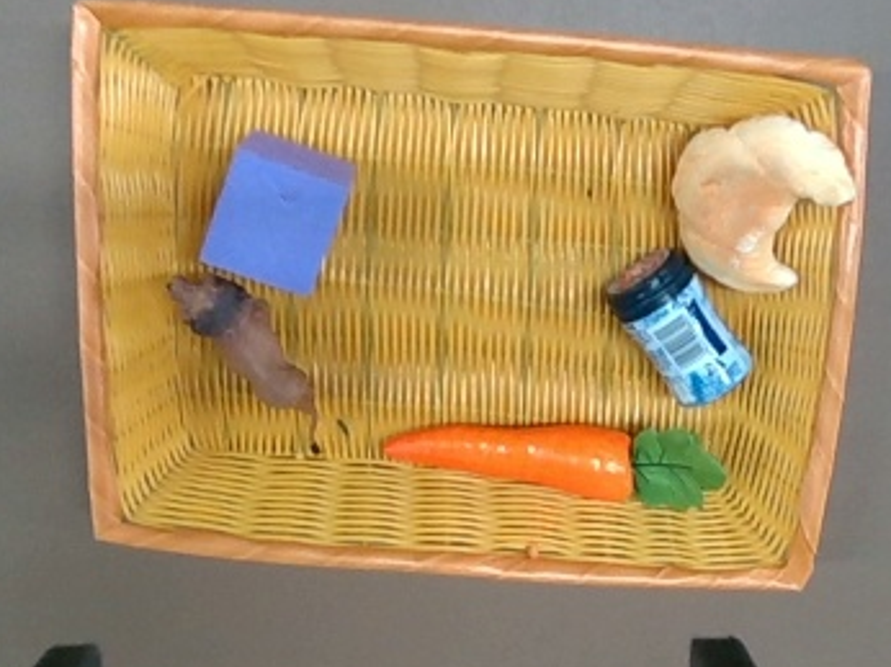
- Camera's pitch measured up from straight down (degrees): 14
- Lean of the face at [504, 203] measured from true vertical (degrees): 88
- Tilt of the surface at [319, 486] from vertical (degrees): 29
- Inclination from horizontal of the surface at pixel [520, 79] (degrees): 67
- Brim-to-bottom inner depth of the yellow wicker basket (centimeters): 7.0
